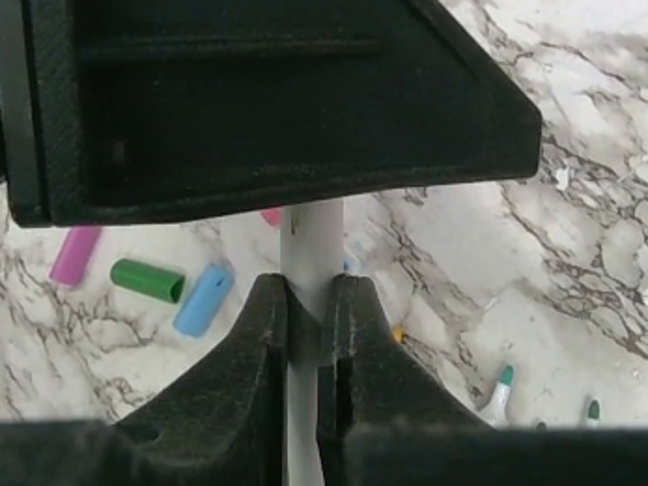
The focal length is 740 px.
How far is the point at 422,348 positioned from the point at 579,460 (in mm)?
265

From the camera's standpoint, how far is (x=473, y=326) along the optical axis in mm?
291

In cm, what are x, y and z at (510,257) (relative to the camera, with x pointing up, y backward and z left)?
(-0.5, -29.0, -7.4)

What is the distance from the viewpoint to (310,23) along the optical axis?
0.373 ft

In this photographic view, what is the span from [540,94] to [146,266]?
182 millimetres

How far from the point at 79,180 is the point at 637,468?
0.281 feet

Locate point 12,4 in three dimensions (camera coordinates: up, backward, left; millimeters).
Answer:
(30, -91, 39)

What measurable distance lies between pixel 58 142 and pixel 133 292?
235 mm

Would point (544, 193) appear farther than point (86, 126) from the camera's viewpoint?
Yes

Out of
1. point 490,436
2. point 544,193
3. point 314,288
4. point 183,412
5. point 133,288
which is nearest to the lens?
point 490,436

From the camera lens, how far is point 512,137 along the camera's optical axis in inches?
5.06

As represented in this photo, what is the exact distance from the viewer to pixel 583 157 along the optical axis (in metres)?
0.287

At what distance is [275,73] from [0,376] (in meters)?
0.276

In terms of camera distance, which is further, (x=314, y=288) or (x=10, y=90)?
(x=314, y=288)

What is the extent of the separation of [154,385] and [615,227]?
201 millimetres

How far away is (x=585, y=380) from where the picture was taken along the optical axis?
0.917ft

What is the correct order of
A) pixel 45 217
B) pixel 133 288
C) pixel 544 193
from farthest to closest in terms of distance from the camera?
pixel 133 288 → pixel 544 193 → pixel 45 217

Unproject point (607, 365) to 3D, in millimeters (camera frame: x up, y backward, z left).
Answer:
(-46, -278, -108)

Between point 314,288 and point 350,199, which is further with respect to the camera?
point 350,199

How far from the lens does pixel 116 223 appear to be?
0.107m

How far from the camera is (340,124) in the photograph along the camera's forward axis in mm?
121

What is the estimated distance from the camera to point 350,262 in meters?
0.305

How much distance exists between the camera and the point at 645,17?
28.6cm
